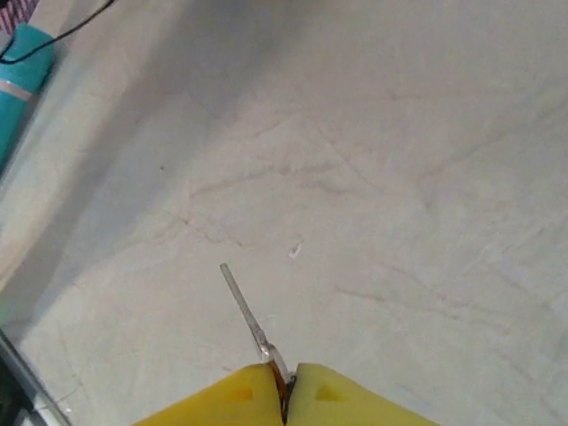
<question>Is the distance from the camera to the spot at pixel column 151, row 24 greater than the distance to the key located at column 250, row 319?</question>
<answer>yep</answer>
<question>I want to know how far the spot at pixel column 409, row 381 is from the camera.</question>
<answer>about 8.4 inches</answer>
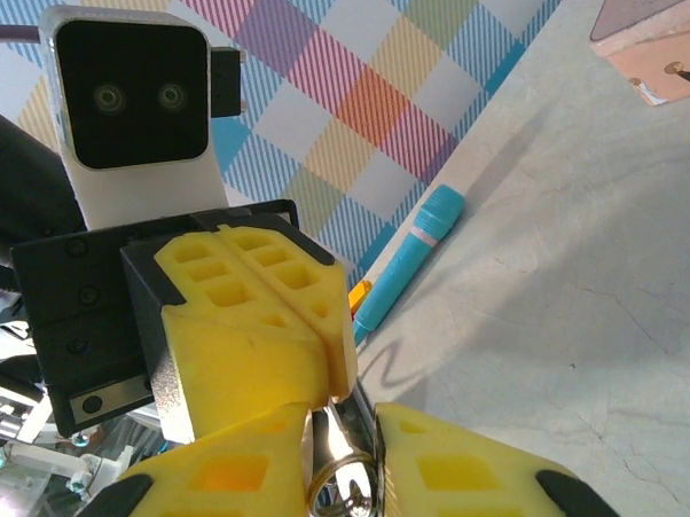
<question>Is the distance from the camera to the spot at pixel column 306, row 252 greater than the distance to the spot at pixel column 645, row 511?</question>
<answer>nope</answer>
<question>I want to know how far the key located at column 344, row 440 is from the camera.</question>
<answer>about 3.8 inches</answer>
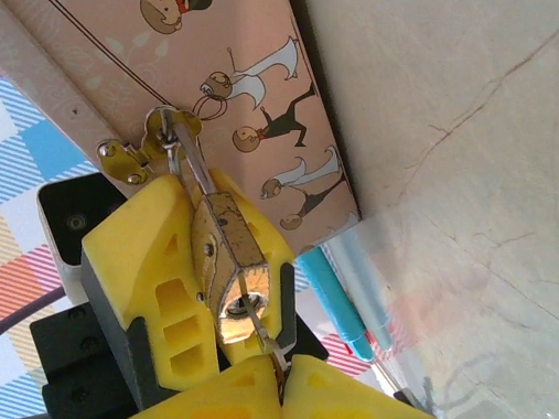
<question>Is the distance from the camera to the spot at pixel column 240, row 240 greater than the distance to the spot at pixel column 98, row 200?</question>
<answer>nope</answer>
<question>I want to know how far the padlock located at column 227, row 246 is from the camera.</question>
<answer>about 3.7 inches</answer>
